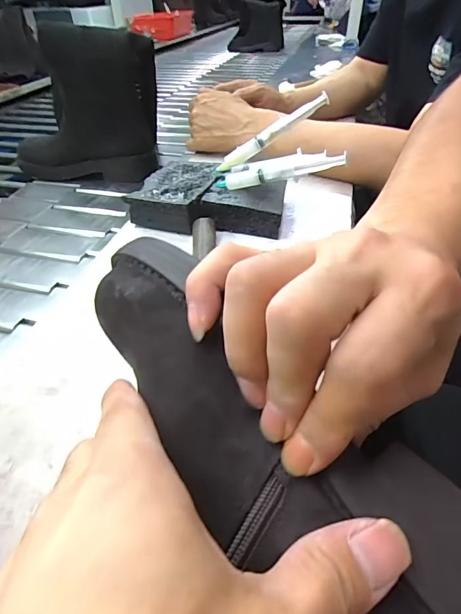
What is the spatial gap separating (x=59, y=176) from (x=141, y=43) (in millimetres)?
257

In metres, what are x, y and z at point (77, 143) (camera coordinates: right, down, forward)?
(-0.265, -0.283, 0.663)

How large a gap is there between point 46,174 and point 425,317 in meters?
0.730

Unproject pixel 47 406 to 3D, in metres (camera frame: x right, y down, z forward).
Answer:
(-0.120, 0.066, 0.252)

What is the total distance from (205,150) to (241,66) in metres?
1.343

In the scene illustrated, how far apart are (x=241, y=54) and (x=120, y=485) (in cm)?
239.1

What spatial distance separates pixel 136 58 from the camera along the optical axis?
0.611m

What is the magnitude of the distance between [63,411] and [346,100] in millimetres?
786

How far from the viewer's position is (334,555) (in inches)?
4.42

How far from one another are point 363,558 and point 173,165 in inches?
18.22

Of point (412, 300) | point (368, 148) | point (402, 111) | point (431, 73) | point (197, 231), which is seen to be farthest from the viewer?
point (402, 111)

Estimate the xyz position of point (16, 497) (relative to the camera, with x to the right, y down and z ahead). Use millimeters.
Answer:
(-117, 104, 209)

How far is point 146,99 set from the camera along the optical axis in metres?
0.659

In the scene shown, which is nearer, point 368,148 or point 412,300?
point 412,300

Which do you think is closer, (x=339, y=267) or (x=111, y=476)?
(x=111, y=476)

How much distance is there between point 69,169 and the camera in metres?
0.674

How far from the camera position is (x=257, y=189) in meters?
0.431

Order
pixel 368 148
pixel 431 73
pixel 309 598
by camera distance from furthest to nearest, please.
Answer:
pixel 431 73 > pixel 368 148 > pixel 309 598

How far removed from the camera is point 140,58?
61.4 cm

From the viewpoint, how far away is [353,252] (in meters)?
0.141

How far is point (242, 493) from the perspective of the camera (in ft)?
0.453

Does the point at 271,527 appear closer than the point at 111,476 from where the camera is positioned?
No

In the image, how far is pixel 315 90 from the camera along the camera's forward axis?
2.463 ft
